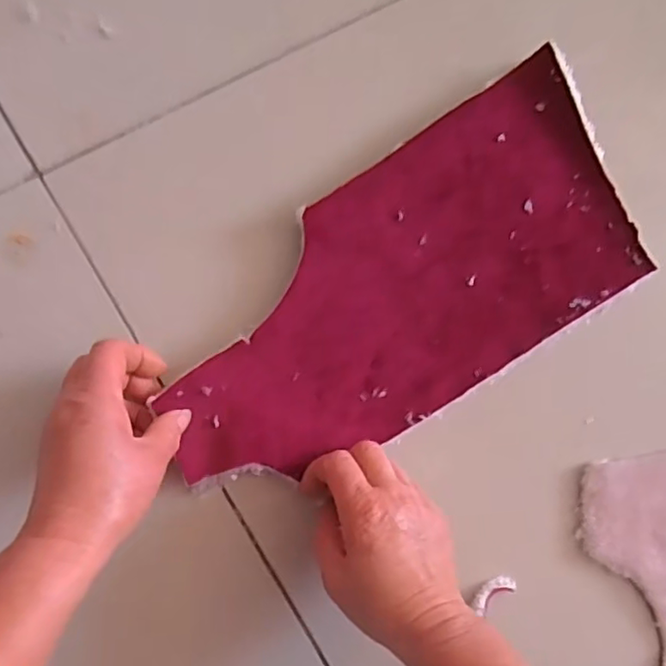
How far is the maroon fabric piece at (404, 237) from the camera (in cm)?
39.9
